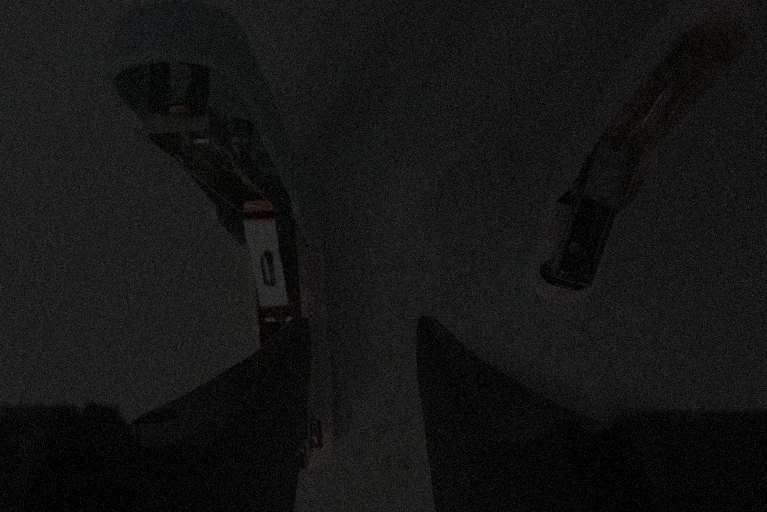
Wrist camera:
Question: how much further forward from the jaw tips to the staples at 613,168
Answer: Estimated 56 mm.

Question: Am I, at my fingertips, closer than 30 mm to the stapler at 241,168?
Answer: Nope

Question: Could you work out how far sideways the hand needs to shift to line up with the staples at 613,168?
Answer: Should be 91 mm to the right.

